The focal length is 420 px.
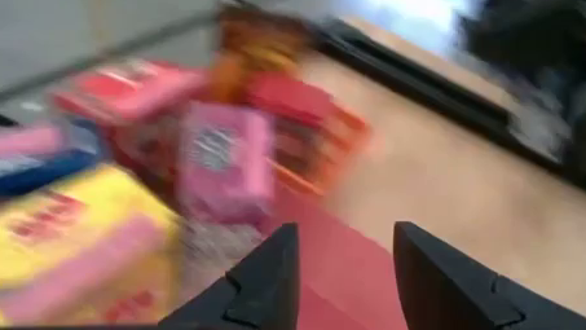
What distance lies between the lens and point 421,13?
3.275 meters

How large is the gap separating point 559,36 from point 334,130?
0.196 meters

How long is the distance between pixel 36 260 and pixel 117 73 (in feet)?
0.378

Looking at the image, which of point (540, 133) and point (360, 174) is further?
point (540, 133)

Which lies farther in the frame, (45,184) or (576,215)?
(576,215)

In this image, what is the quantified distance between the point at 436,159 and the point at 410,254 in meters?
0.391

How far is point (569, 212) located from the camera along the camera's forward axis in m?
0.449

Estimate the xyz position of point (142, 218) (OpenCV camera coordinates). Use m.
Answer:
(-0.056, 0.020, 0.159)

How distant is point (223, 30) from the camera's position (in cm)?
32.6

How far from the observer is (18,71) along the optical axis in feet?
5.368

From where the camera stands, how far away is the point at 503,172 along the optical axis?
47.3cm

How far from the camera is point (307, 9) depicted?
2.810 metres

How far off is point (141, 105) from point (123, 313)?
0.097 m

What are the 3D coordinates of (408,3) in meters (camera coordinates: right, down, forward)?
(0.945, -1.324, 3.382)

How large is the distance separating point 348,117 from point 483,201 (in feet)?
0.579

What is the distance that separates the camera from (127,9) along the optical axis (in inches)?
86.60

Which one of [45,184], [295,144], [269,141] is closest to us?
[45,184]

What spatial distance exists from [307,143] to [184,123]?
112mm

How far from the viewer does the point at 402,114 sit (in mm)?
507

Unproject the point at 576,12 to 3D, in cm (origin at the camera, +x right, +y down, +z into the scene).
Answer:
(14.0, -7.5, 20.0)

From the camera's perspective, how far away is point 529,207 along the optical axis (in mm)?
438

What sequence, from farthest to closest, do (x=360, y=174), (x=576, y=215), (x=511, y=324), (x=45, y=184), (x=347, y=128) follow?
(x=576, y=215), (x=360, y=174), (x=347, y=128), (x=45, y=184), (x=511, y=324)

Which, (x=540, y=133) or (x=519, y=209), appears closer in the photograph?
(x=519, y=209)
